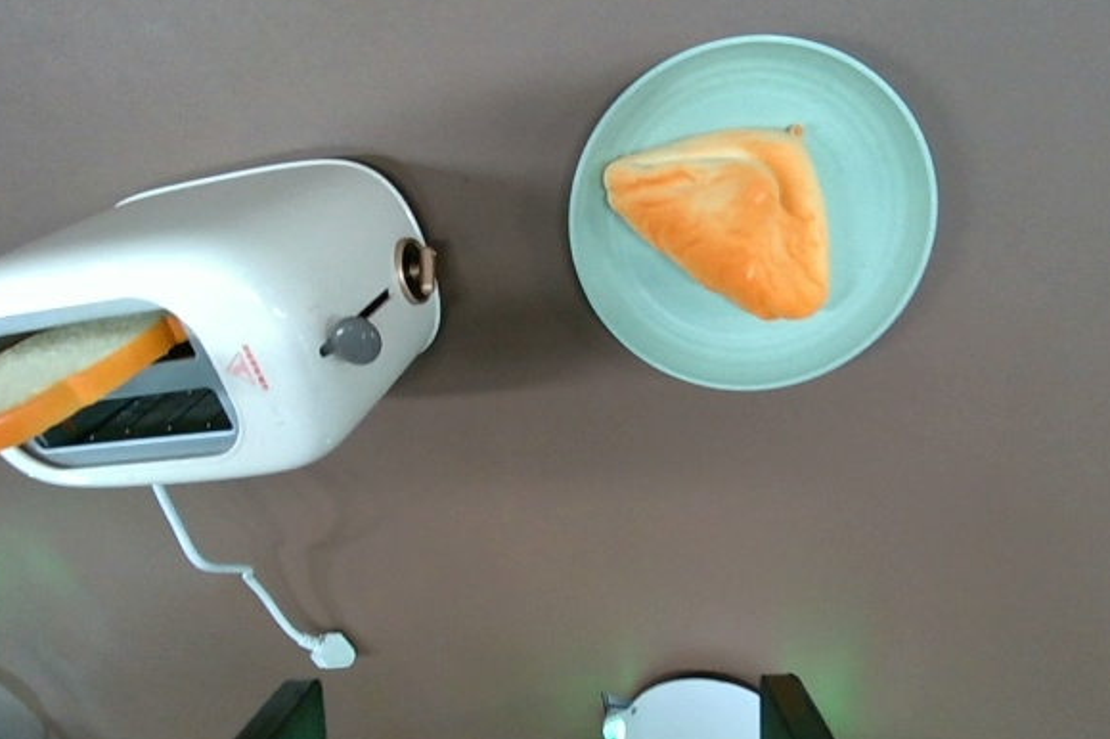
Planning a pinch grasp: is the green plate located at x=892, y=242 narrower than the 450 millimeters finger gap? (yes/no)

yes

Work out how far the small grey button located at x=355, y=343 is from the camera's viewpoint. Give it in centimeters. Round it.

approx. 35 centimeters

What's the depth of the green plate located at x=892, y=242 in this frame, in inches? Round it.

approx. 16 inches

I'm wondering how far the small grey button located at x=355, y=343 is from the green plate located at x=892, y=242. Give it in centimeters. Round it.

approx. 29 centimeters

